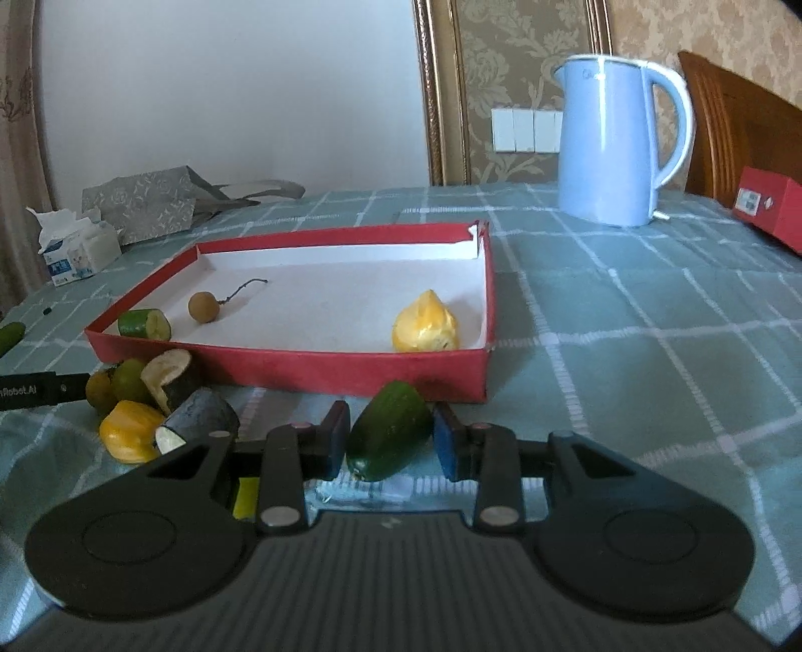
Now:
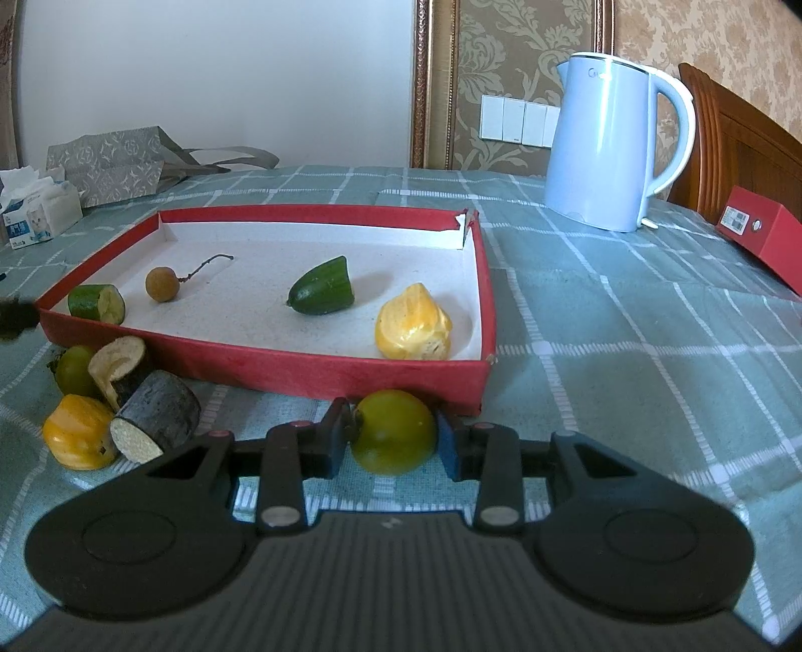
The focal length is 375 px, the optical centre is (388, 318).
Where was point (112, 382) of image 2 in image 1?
[162, 387]
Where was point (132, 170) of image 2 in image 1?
[165, 208]
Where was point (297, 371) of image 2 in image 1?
[323, 368]
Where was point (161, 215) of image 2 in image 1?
[198, 247]
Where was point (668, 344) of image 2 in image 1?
[676, 326]
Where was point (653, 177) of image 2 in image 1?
[658, 169]
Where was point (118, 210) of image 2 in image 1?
[156, 246]
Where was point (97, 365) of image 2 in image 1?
[149, 373]
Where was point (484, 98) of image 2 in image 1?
[493, 112]
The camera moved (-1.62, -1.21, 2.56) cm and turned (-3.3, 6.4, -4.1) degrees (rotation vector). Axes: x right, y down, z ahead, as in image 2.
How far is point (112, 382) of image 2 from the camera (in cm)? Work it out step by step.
Match in image 1: (162, 387)
Lens distortion: too large to triangulate
Depth by eye ≈ 14.1 cm
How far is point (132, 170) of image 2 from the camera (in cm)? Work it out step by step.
Match in image 1: (165, 208)
Lens distortion: too large to triangulate
Depth by eye ≈ 48.2 cm
